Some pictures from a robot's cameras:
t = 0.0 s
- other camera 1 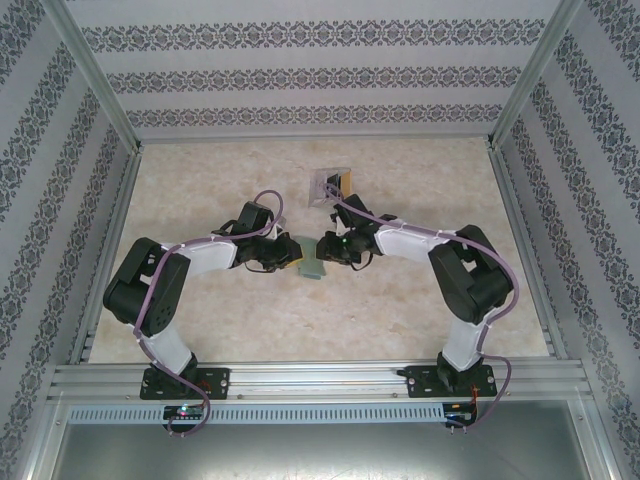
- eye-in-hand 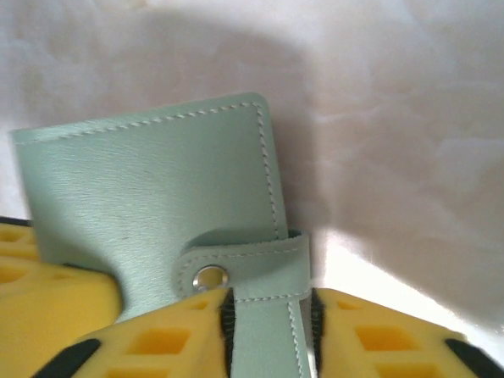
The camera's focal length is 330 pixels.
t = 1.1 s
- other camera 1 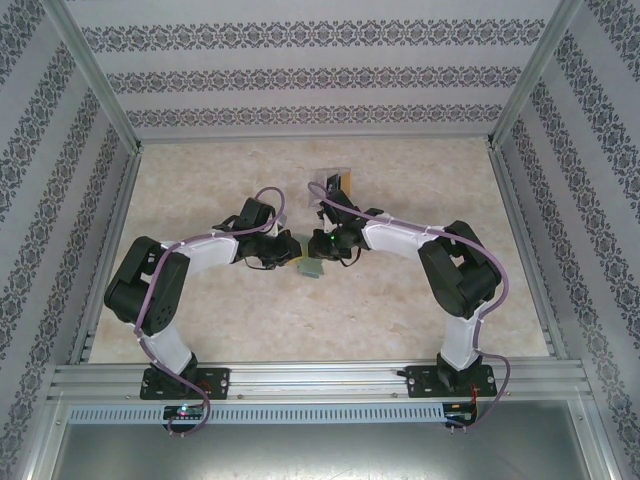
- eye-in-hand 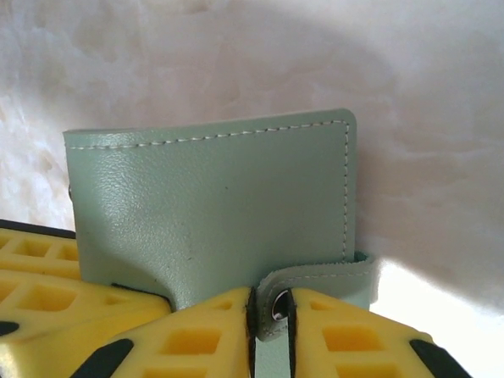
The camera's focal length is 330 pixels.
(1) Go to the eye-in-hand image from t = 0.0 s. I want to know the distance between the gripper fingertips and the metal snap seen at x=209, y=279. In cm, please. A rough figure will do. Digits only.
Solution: 2
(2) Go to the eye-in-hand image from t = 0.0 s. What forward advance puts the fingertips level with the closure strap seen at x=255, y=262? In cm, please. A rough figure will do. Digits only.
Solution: 1
